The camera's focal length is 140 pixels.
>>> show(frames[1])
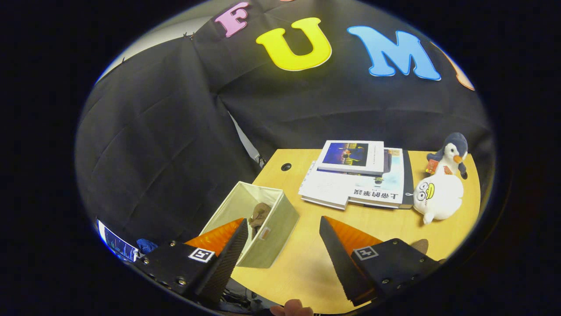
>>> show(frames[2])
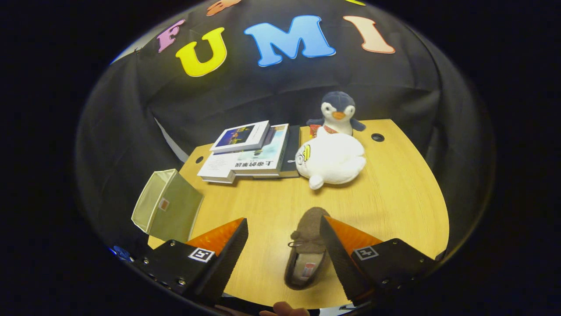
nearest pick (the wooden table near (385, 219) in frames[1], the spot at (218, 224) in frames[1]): the wooden table near (385, 219) in frames[1]
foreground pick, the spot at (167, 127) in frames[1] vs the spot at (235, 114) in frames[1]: the spot at (167, 127) in frames[1]
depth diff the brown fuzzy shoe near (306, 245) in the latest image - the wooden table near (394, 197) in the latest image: -0.067 m
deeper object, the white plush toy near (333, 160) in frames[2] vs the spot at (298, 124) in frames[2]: the spot at (298, 124) in frames[2]
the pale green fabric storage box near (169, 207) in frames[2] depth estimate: 0.316 m
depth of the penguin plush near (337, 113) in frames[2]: 0.342 m
